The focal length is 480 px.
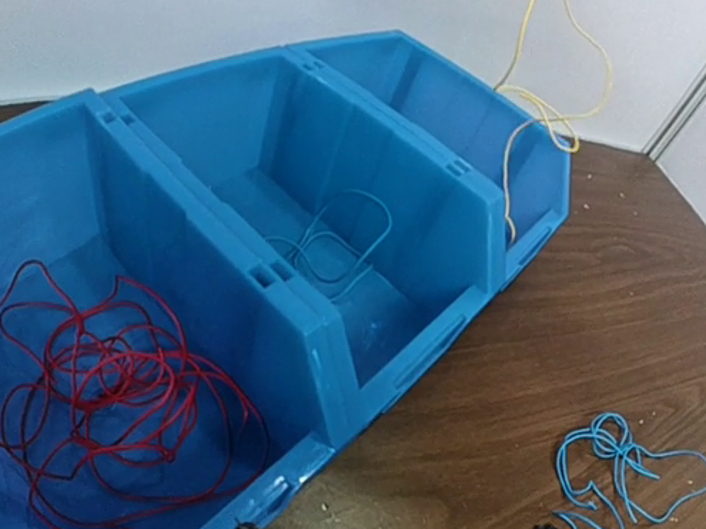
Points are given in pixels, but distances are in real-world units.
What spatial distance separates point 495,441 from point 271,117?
0.297m

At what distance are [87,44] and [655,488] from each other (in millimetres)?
671

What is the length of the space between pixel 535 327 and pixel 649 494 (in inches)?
6.77

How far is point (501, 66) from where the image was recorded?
0.589 meters

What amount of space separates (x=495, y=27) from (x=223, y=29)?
329mm

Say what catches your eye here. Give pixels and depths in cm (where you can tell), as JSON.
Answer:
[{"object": "blue cable", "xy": [622, 475]}, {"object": "bin", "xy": [437, 218], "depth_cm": 30.9}, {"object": "table", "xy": [465, 418], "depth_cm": 30.6}]

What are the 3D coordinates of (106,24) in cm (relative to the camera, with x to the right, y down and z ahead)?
(-25.5, -24.8, 41.0)

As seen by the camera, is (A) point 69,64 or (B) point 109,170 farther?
(A) point 69,64

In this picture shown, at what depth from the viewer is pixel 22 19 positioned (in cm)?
36.6

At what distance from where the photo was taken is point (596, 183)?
59.9 cm

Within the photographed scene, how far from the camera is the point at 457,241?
12.00 inches

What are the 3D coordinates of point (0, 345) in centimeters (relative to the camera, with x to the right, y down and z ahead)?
(-22.0, 4.5, 24.2)

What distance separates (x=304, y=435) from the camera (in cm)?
22.4

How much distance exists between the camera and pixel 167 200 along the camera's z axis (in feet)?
0.694

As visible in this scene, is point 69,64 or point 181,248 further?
point 69,64

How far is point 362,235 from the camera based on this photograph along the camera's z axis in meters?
0.363

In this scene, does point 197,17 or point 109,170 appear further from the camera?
point 197,17

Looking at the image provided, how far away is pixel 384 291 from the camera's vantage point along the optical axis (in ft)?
1.173
